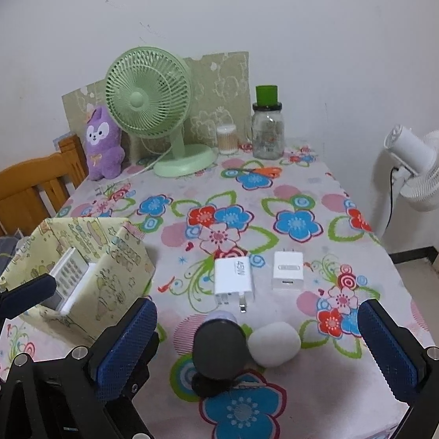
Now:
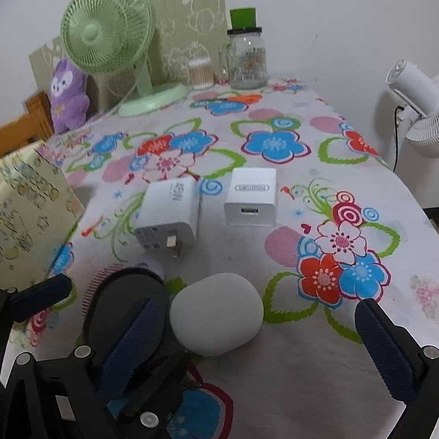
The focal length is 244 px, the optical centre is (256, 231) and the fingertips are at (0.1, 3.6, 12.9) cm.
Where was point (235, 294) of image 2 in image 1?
[285, 333]
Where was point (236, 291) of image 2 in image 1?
[286, 331]
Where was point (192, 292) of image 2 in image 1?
[261, 333]
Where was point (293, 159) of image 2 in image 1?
[311, 238]
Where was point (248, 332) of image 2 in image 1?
[292, 354]
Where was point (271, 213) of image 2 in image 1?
[300, 283]
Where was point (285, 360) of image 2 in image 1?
[313, 368]
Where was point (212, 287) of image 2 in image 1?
[272, 330]
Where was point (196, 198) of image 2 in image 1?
[250, 271]
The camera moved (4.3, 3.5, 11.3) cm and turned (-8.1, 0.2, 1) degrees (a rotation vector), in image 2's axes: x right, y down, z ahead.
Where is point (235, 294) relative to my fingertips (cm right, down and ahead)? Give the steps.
Match in image 1: (285, 333)
Lens distortion: too large to triangulate
Depth by eye ≈ 13.6 cm
Right of the camera = (x - centre x) * depth / focal length = (235 - 256) * 13.6 / 244 = -1.2 cm
Down from the camera = (y - centre y) * depth / focal length = (294 - 231) * 13.6 / 244 = 3.5 cm
Offset = (right, down, depth) - fingertips = (-1.2, 3.5, 13.6) - (0.1, 3.6, 12.9) = (-1.3, -0.1, 0.7) cm
Between the fingers? maybe
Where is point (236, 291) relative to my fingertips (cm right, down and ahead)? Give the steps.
Match in image 1: (286, 331)
Lens distortion: small
Corrected for the turn = (286, 331) rotated by (8.1, -0.2, -1) degrees = (285, 292)
Parallax in x = 285 - 236 = 49 px
Pixels from centre = 285 - 256 = 29 px
Depth = (focal length * move right - pixels from centre * move ahead) / parallax = (244 * 4.3 - 29 * 11.3) / 49 = (1049.2 - 327.7) / 49 = 721.5 / 49 = 14.7 cm
Right of the camera = (x - centre x) * depth / focal length = (236 - 256) * 14.7 / 244 = -1.2 cm
Down from the camera = (y - centre y) * depth / focal length = (291 - 231) * 14.7 / 244 = 3.6 cm
Offset = (right, down, depth) - fingertips = (-1.2, 3.6, 14.7) - (0.1, 3.6, 12.9) = (-1.3, 0.0, 1.8) cm
Between the fingers? no
